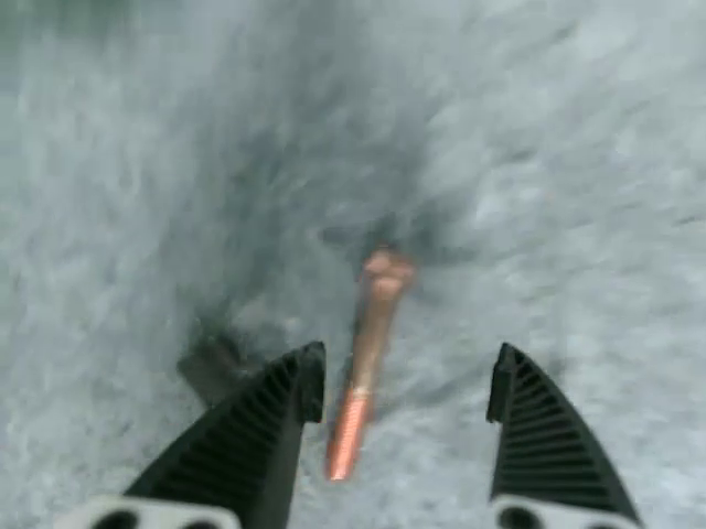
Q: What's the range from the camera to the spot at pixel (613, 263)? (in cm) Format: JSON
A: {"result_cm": 16}
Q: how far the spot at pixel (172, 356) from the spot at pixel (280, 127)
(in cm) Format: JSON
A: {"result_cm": 8}
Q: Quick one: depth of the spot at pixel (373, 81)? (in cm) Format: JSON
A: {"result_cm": 17}
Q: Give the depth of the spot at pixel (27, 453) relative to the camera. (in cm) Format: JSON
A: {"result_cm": 16}
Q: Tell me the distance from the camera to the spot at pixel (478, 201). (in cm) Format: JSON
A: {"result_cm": 16}
